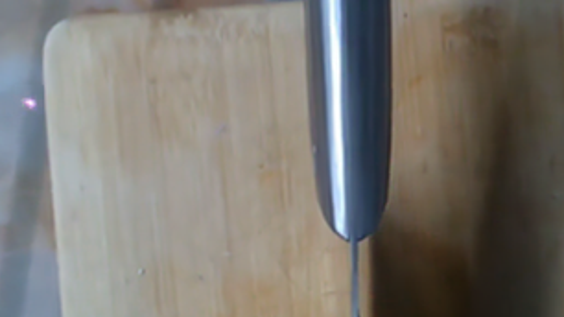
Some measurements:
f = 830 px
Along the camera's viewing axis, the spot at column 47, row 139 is 31.2 cm out.
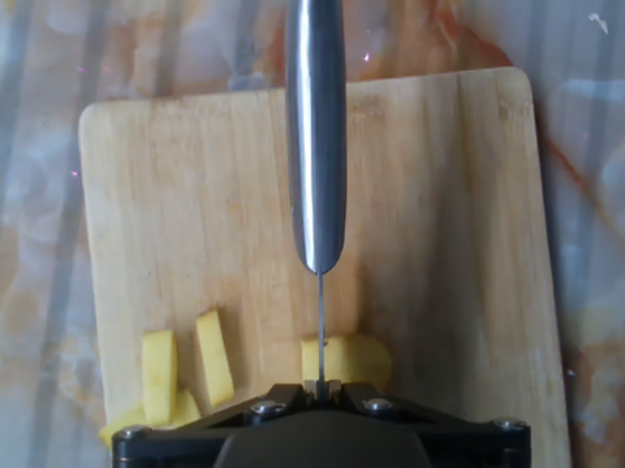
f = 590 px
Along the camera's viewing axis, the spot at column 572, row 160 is 32.3 cm out.
